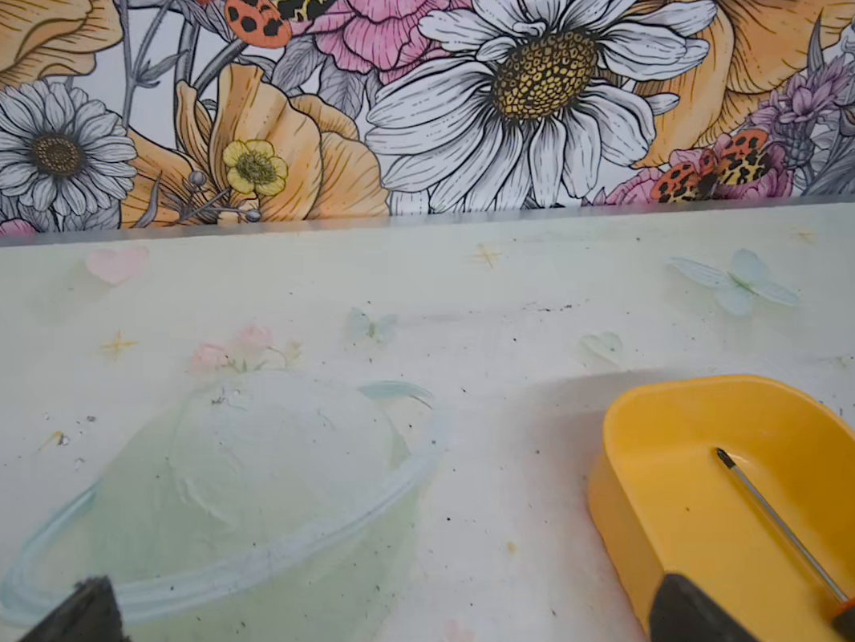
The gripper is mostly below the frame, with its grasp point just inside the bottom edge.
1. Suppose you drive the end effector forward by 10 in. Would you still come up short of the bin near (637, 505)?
no
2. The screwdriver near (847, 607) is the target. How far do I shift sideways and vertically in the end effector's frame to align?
right: 10.1 in, down: 7.6 in
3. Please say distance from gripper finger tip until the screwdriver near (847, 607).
approx. 13.7 in
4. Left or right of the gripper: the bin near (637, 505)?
right
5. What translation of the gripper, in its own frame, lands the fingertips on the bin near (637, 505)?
right: 5.0 in, down: 4.9 in, forward: 5.8 in
